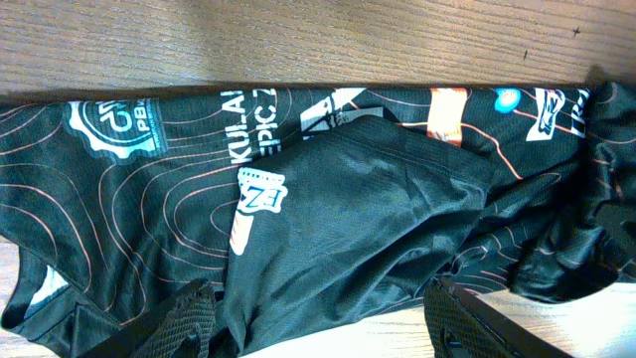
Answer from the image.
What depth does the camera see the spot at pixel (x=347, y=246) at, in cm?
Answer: 21.5 centimeters
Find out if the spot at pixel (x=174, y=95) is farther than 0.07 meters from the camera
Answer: yes
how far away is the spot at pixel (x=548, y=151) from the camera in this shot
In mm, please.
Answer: 231 millimeters
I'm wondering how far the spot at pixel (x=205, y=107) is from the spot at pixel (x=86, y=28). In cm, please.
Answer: 6.4 centimeters
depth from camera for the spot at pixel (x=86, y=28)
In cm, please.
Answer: 15.2 centimeters
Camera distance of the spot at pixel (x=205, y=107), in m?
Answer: 0.172 meters
